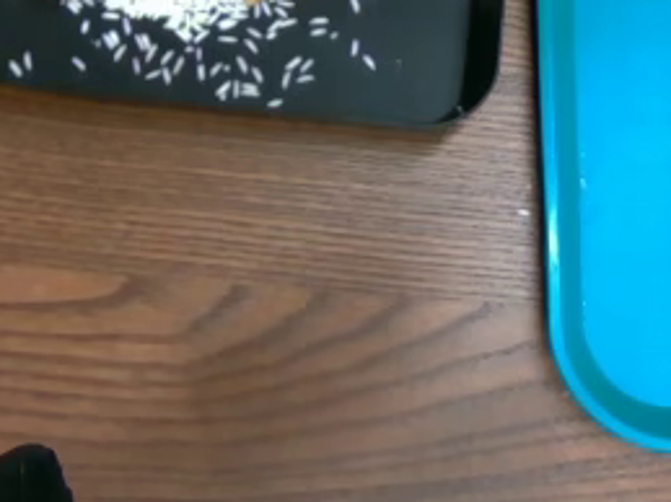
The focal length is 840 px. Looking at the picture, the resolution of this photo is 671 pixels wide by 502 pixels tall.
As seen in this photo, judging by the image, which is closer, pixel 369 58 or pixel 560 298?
pixel 560 298

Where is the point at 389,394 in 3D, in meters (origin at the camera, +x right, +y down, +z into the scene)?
(0.021, 0.054, 0.322)

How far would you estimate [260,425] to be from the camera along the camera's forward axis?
32.6cm

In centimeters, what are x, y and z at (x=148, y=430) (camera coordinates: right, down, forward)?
(-6.7, 6.6, 32.9)

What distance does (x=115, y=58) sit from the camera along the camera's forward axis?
33.2cm

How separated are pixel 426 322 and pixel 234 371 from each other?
0.073 metres

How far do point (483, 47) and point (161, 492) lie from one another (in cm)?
20.2

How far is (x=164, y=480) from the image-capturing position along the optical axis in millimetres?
328

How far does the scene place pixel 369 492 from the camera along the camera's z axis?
1.053ft

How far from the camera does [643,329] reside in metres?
0.311

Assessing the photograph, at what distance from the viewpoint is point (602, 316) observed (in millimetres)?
313

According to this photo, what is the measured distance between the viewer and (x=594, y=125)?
316 millimetres

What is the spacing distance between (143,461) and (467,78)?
0.612ft

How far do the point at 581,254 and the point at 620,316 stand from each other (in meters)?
0.028

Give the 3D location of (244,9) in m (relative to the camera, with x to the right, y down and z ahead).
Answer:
(-0.034, -0.093, 0.329)

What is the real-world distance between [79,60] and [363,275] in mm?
135

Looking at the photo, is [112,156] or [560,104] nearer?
[560,104]

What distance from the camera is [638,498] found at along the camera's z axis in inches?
12.24

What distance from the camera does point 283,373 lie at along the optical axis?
325 mm
